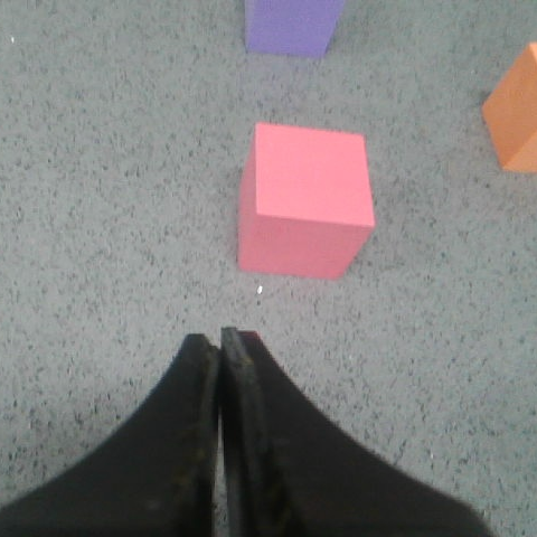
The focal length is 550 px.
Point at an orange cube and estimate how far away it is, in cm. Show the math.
Location: (534, 109)
Edges: (528, 45), (528, 172)
Apparent size = 172 − 45 = 127 px
Real size ≈ 8.4 cm
Distance from the camera = focal length × real size / apparent size = 550 × 8.4 / 127 = 36.4 cm
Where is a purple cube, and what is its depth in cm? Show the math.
Location: (295, 25)
Edges: (245, 29), (335, 29)
Apparent size = 335 − 245 = 90 px
Real size ≈ 6.4 cm
Distance from the camera = focal length × real size / apparent size = 550 × 6.4 / 90 = 39.1 cm
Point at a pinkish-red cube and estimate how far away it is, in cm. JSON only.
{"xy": [307, 216], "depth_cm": 26.6}
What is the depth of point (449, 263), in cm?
33.6
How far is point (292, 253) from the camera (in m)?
0.295
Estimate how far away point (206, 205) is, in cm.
33.6
